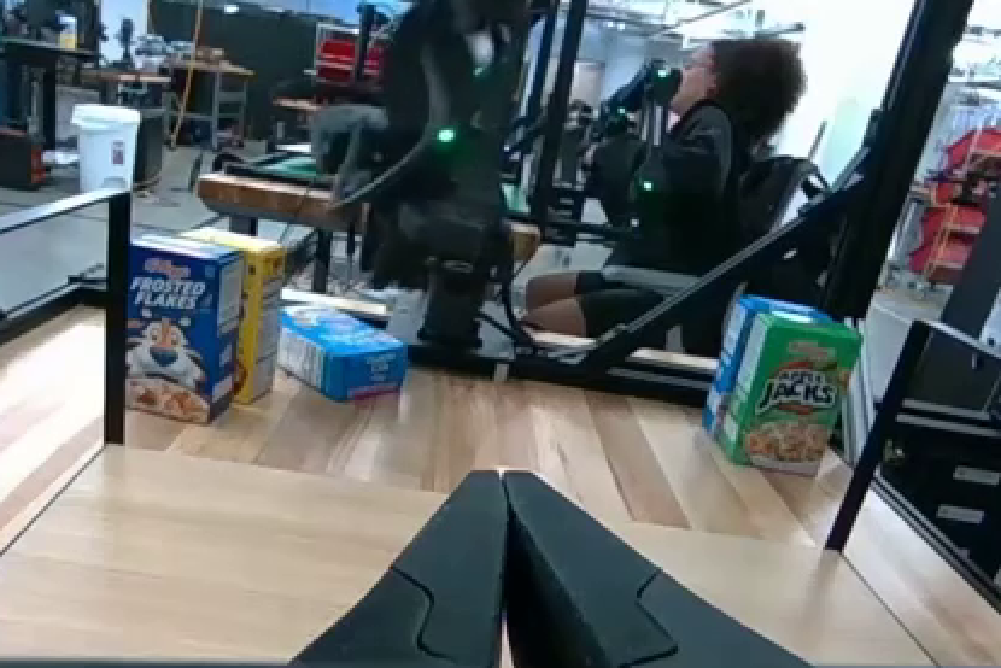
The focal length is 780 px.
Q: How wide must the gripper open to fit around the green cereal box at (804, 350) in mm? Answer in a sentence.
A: To grasp the green cereal box at (804, 350), the gripper must open about 83 mm.
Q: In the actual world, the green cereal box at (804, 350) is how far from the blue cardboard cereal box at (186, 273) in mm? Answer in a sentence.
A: The straight-line distance between the green cereal box at (804, 350) and the blue cardboard cereal box at (186, 273) is 472 mm.
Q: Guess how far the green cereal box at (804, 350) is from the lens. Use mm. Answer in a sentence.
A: Measured from the camera, the green cereal box at (804, 350) is 618 mm away.
